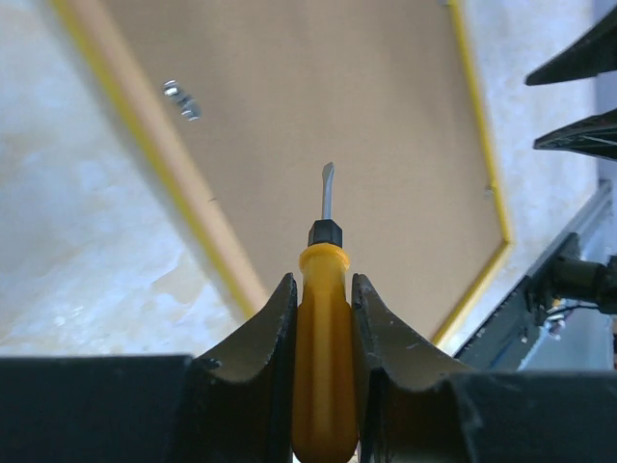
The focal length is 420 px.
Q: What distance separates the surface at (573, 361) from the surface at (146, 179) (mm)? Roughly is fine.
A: 814
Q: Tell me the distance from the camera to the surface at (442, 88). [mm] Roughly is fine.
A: 397
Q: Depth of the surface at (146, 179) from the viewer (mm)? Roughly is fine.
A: 238
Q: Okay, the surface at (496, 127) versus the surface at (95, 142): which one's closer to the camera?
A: surface at (95, 142)
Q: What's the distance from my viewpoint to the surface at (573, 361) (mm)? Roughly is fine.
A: 742
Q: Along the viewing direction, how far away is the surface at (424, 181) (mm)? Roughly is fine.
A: 393
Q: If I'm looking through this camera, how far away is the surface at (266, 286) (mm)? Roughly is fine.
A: 293
